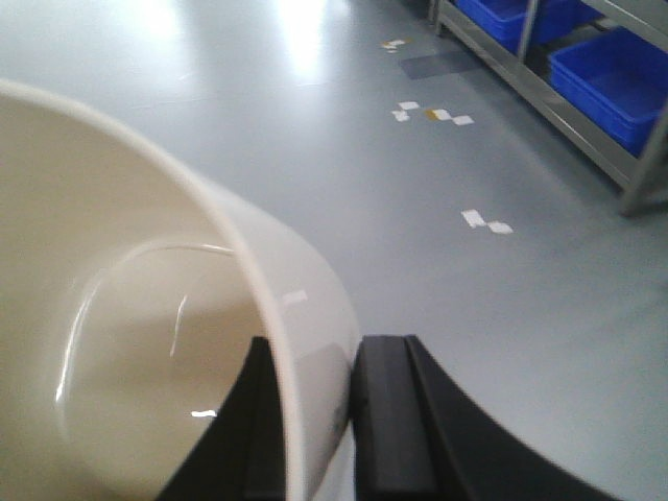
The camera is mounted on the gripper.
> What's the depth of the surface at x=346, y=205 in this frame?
about 1.57 m
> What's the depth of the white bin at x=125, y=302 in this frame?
about 0.18 m
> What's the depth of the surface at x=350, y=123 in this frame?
about 1.87 m
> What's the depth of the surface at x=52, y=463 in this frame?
about 0.17 m
